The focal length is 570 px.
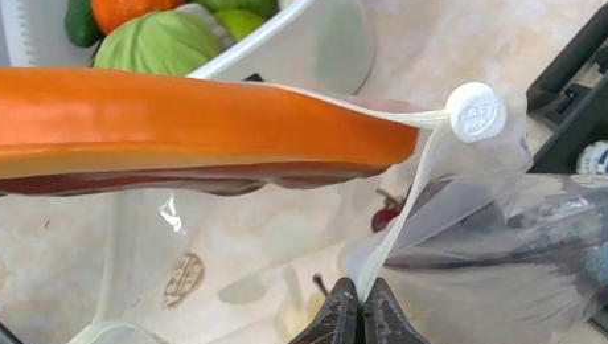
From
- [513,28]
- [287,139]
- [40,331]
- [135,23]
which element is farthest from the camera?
[40,331]

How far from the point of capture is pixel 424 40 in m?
0.517

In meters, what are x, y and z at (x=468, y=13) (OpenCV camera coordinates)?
(0.149, -0.142, 0.510)

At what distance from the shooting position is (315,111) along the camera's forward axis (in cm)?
19.3

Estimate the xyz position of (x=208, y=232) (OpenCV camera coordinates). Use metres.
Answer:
(-0.083, 0.054, 0.519)

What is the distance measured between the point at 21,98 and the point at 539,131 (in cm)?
36.4

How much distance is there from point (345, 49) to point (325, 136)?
293 millimetres

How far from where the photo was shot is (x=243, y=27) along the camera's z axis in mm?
520

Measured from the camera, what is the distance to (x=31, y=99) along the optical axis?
0.593ft

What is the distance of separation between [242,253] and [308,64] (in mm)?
168

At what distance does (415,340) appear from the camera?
97mm

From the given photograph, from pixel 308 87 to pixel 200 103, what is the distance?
0.297m

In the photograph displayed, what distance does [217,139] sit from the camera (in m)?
0.181

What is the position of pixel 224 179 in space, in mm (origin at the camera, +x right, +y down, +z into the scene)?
(-26, 3, 199)

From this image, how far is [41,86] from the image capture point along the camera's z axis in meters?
0.183

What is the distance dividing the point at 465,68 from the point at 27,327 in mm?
468

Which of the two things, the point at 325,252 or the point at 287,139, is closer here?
the point at 287,139

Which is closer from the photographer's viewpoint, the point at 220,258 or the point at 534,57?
the point at 534,57

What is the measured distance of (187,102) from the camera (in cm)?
18.4

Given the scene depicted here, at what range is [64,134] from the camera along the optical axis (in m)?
0.176

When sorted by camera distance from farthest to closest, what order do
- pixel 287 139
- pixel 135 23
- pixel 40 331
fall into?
pixel 40 331
pixel 135 23
pixel 287 139

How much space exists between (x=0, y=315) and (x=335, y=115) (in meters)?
0.514
